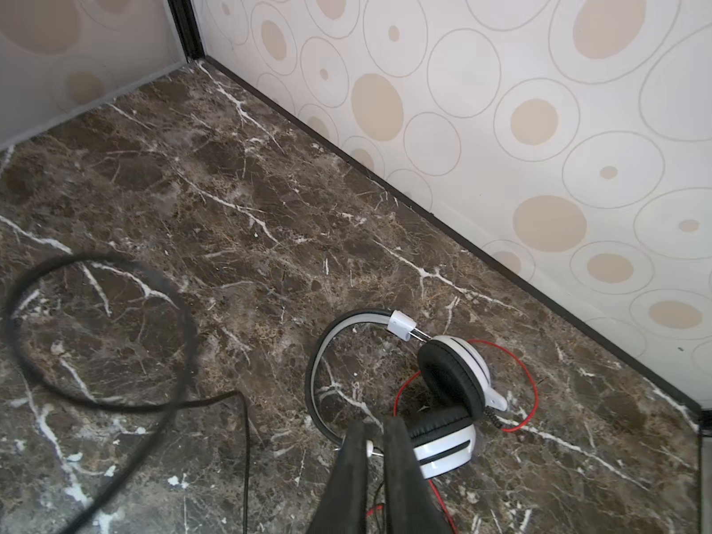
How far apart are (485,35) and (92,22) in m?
0.630

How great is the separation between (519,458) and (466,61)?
0.499 metres

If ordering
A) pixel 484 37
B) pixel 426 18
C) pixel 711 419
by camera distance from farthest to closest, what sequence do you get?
pixel 711 419 > pixel 426 18 > pixel 484 37

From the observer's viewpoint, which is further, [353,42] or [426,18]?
[353,42]

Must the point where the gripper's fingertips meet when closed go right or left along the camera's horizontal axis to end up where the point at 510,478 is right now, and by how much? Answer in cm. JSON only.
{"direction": "right", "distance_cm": 19.7}

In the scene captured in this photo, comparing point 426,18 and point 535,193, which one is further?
point 535,193

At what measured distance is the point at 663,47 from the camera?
0.264 meters

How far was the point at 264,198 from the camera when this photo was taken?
20.04 inches

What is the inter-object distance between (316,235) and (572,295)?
459mm

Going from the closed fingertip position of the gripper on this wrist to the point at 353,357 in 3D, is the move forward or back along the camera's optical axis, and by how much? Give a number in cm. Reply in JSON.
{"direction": "forward", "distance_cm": 32.4}

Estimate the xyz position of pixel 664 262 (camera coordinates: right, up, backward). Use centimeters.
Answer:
(42.5, 0.6, -38.3)

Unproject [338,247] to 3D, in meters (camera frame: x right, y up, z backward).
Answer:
(-0.026, 0.031, -0.491)

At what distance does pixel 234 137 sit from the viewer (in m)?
0.556

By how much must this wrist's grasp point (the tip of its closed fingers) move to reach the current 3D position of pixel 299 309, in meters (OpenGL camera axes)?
(-0.085, -0.007, -0.343)

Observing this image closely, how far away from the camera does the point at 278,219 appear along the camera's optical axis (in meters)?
0.495

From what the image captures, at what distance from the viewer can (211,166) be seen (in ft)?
1.704

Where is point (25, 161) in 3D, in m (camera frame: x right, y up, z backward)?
(-0.483, 0.146, -0.473)

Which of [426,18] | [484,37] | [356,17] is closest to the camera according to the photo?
[484,37]

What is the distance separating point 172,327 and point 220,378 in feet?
0.294

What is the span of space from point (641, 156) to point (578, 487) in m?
0.406

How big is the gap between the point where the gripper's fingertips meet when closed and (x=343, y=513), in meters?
0.035

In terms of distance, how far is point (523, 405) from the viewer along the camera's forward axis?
1.393 ft

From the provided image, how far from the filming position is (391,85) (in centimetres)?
46.2

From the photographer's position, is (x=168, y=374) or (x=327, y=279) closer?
(x=168, y=374)

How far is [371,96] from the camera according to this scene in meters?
0.496

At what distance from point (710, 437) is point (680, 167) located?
0.474m

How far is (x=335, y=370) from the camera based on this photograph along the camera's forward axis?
0.409m
